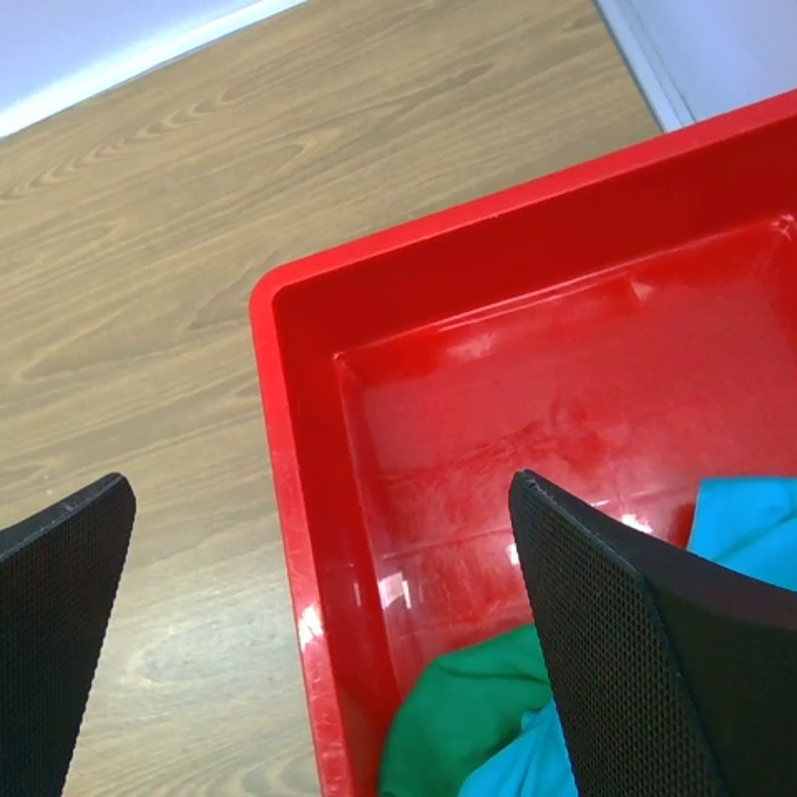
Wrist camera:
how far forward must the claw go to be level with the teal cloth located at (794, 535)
3.8 centimeters.

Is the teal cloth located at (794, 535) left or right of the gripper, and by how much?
18.1 centimeters right.

